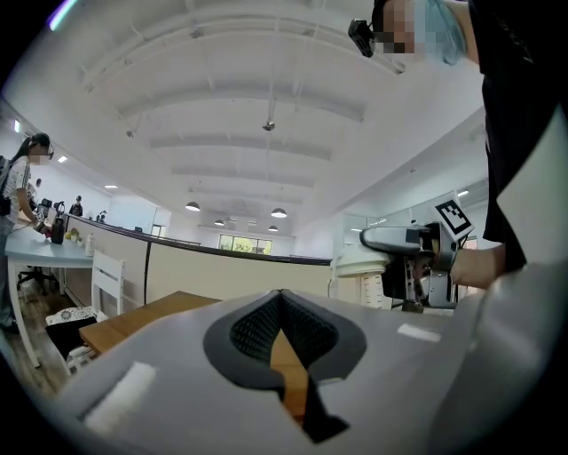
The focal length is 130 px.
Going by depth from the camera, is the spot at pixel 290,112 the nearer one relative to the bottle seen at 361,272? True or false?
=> false
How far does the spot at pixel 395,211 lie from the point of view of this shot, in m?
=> About 3.385 m from the camera.
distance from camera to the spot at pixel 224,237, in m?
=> 5.902 m from the camera.
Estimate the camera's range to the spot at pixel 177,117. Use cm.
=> About 211.1 cm.
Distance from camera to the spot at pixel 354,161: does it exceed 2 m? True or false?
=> true
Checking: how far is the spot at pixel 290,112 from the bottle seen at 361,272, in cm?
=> It comes to 315.7 cm.
